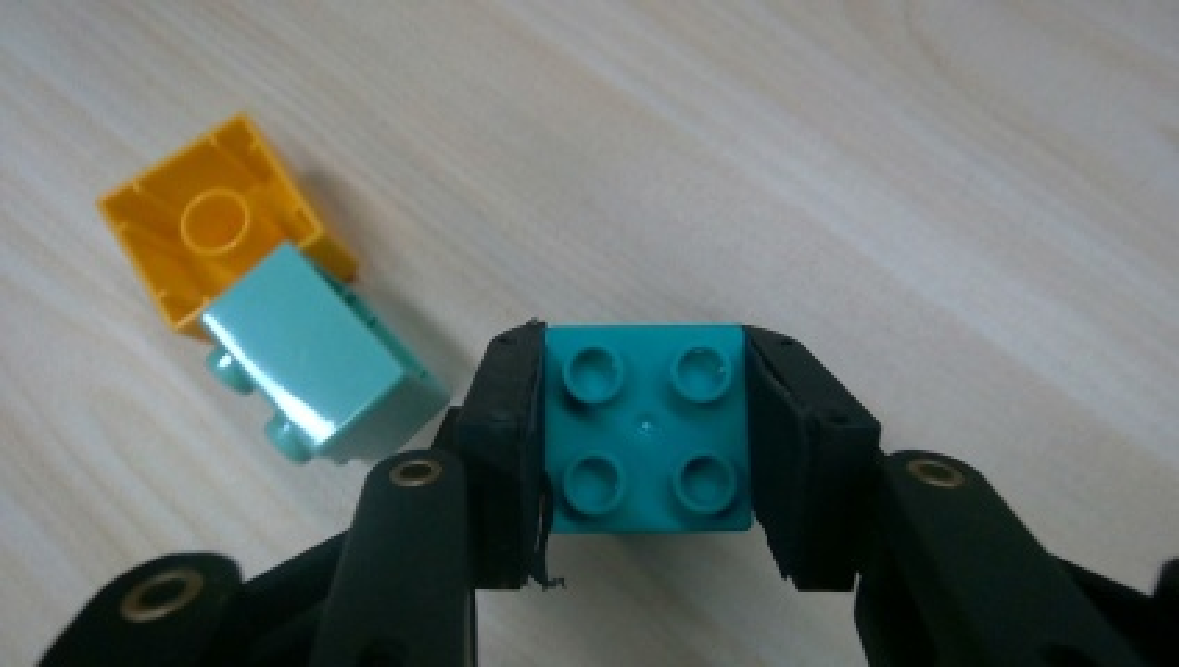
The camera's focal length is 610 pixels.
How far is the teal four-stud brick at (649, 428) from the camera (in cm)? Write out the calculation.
Actual span ≈ 3.1 cm
Edge pixels: (649, 326), (649, 532)
Span in pixels = 532 - 326 = 206 px
Depth = focal length × actual span / span in pixels = 610 × 3.1 / 206 = 9.2 cm
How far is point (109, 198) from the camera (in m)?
0.112
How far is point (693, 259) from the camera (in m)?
0.133
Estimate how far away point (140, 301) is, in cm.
13.1
